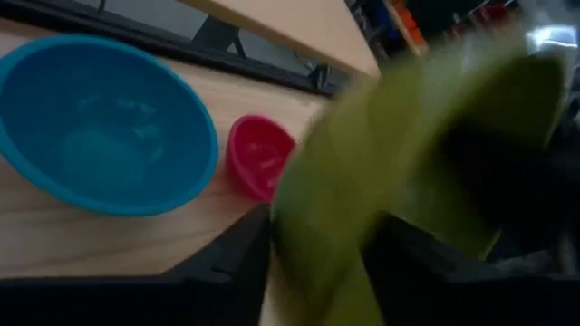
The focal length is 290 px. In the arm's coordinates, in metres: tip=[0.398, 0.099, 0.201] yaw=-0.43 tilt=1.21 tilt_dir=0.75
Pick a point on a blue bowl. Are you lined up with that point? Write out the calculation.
Blue bowl: pixel (110, 139)
Spot straight below the gripper: (119, 312)
Error right in the picture ≈ -0.061 m
Error up in the picture ≈ 0.129 m
Picture right, in the arm's axes = (cos(yaw), sin(yaw)) = (cos(-0.43), sin(-0.43)) = (0.909, -0.417)
Picture up, in the arm's axes = (-sin(yaw), cos(yaw)) = (0.417, 0.909)
Move = error right · picture right + error up · picture up = -0.061 · (0.909, -0.417) + 0.129 · (0.417, 0.909) = (-0.002, 0.143) m
Target = tip + move = (0.398, 0.099) + (-0.002, 0.143) = (0.396, 0.242) m
Distance to move = √((-0.002)² + 0.143²) = 0.143 m
Lined up (within 0.02 m)? 0.143 ≥ 0.02, so no
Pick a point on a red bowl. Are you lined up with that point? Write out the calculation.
Red bowl: pixel (260, 143)
Spot straight below the gripper: (119, 312)
Error right in the picture ≈ 0.082 m
Error up in the picture ≈ 0.201 m
Picture right, in the arm's axes = (cos(yaw), sin(yaw)) = (cos(-0.43), sin(-0.43)) = (0.909, -0.417)
Picture up, in the arm's axes = (-sin(yaw), cos(yaw)) = (0.417, 0.909)
Move = error right · picture right + error up · picture up = 0.082 · (0.909, -0.417) + 0.201 · (0.417, 0.909) = (0.158, 0.149) m
Target = tip + move = (0.398, 0.099) + (0.158, 0.149) = (0.556, 0.248) m
Distance to move = √(0.158² + 0.149²) = 0.217 m
Lined up (within 0.02 m)? 0.217 ≥ 0.02, so no
